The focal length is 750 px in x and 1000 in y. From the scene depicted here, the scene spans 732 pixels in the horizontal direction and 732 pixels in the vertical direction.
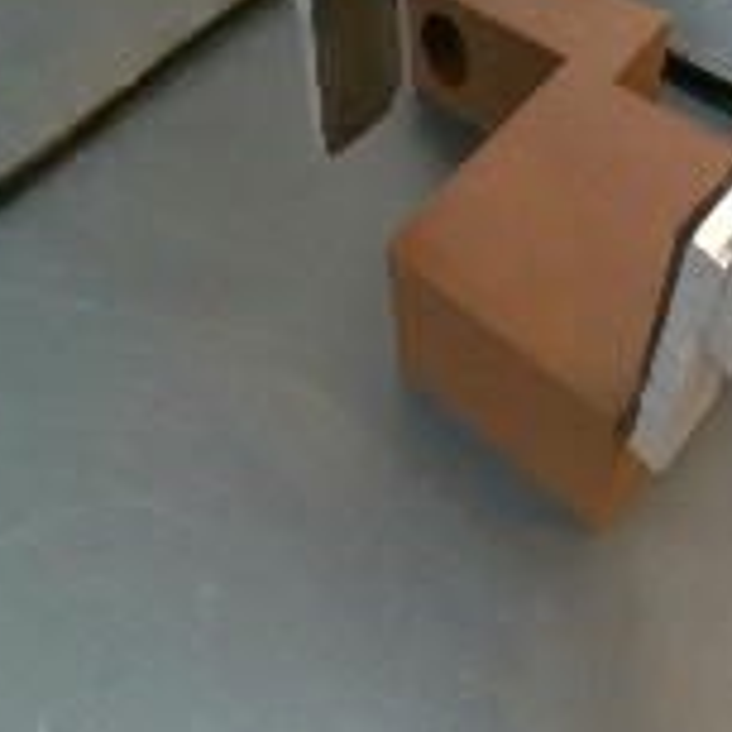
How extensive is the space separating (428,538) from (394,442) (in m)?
0.022

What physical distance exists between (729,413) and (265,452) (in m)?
0.109

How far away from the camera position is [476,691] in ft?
0.469

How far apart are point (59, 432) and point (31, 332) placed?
0.031 meters

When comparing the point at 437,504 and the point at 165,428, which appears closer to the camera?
the point at 437,504

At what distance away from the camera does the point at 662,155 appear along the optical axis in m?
0.170

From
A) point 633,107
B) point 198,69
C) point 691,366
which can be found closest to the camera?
point 691,366

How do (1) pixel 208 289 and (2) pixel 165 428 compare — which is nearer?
(2) pixel 165 428

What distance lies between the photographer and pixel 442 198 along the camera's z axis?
0.171 metres

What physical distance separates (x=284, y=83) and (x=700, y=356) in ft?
0.576

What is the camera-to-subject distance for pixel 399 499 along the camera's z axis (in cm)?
16.8

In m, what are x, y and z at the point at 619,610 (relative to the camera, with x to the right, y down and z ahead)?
(0.052, 0.037, 0.147)

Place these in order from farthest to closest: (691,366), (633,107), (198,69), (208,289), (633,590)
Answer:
(198,69), (208,289), (633,107), (633,590), (691,366)

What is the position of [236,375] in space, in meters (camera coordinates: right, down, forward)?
(-0.032, 0.002, 0.193)

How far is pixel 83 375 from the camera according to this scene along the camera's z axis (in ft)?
0.657

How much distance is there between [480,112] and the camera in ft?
0.750

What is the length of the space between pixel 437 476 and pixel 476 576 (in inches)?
0.84

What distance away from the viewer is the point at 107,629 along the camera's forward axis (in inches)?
6.36

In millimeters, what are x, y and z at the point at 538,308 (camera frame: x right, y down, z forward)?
(35, -9, 150)

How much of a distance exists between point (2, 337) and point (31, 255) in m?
0.024

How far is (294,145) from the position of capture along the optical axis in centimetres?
23.9

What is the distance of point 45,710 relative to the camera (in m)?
0.154

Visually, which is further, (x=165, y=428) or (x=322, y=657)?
(x=165, y=428)
